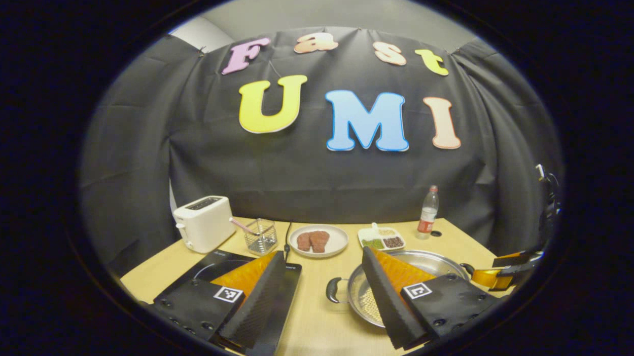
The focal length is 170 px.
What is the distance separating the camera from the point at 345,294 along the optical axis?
284 mm

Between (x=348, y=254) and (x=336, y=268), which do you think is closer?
(x=336, y=268)

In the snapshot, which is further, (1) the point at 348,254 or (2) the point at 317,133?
(2) the point at 317,133

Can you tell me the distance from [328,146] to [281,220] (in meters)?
0.45

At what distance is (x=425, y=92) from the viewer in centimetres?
60.3

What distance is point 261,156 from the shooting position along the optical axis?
2.307 ft

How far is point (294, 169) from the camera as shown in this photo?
2.305 feet

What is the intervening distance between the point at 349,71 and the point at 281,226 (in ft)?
3.00

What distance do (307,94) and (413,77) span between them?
0.61 m

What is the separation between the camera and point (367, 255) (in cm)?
12.5

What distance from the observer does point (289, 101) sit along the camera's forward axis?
661mm

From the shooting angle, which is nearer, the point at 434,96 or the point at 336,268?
the point at 336,268

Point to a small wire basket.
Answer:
(260, 235)

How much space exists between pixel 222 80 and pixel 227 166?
60.4 centimetres

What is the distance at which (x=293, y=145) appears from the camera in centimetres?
69.0

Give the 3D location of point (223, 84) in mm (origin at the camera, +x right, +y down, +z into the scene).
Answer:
(-542, -622, 670)

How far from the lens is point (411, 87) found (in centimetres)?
61.2

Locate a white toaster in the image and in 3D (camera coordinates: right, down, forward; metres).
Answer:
[202,222], at (-0.378, 0.165, 0.419)

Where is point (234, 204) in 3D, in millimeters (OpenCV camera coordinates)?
(-428, 155, 749)
